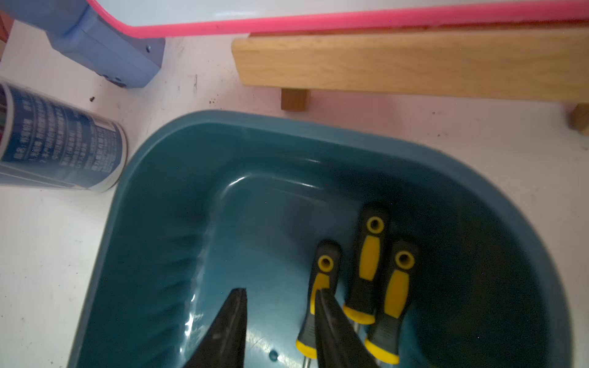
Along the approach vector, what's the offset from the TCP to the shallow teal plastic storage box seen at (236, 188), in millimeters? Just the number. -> 71
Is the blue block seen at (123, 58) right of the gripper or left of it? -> left
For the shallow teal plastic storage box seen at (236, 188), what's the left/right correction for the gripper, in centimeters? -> 3.8 to the left
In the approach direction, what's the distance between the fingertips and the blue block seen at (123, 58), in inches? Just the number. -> 4.8
